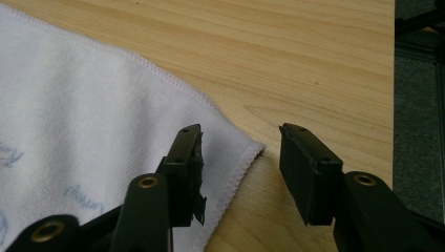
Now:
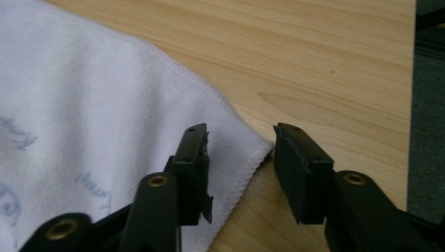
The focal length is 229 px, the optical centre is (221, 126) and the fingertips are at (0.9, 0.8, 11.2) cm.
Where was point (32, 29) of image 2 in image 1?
[16, 44]
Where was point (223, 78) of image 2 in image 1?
[209, 90]
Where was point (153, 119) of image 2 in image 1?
[143, 127]
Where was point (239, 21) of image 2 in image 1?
[225, 35]
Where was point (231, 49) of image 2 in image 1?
[217, 63]
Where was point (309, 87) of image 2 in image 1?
[294, 99]
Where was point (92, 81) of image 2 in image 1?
[79, 93]
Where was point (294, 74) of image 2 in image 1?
[279, 86]
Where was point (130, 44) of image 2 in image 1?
[117, 56]
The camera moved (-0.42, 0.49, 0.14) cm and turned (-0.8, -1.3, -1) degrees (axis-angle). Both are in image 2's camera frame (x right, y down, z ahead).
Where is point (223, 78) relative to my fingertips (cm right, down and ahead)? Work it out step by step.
Same point in image 1: (209, 90)
Lens distortion: small
Corrected for the turn = (209, 90) rotated by (0.8, 1.3, 1) degrees = (215, 87)
Shift in y = 87 − 78 = 9 px, too small to triangulate
Depth ≈ 13.3 cm
Right of the camera = (x − centre x) × depth / focal length = (223 − 221) × 13.3 / 229 = 0.1 cm
Down from the camera = (y − centre y) × depth / focal length = (78 − 126) × 13.3 / 229 = -2.8 cm
From the fingertips = (right, down, depth) − fingertips = (0.1, -2.8, 13.3) − (0.9, 0.8, 11.2) = (-0.8, -3.6, 2.1) cm
If I closed now, would that point be between the fingertips? no
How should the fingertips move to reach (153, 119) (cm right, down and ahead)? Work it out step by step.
Same point in image 1: (143, 127)
Lens distortion: small
Corrected for the turn = (143, 127) rotated by (0.8, 1.3, 1) degrees = (149, 123)
Shift in x = 149 − 153 = -4 px, too small to triangulate
Depth ≈ 10.5 cm
Right of the camera = (x − centre x) × depth / focal length = (153 − 221) × 10.5 / 229 = -3.1 cm
Down from the camera = (y − centre y) × depth / focal length = (119 − 126) × 10.5 / 229 = -0.3 cm
From the fingertips = (right, down, depth) − fingertips = (-3.1, -0.3, 10.5) − (0.9, 0.8, 11.2) = (-4.0, -1.1, -0.7) cm
If I closed now, would that point be between the fingertips? maybe
